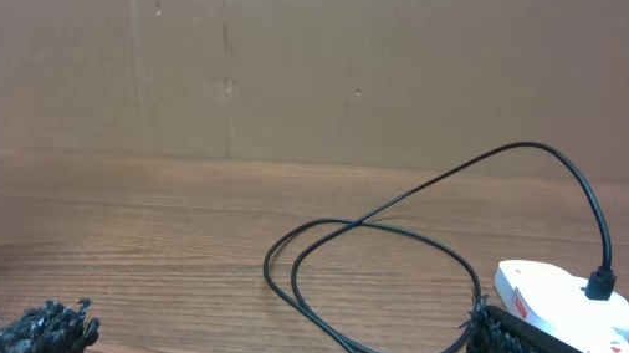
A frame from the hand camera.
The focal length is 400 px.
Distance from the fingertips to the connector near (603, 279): 30 cm.
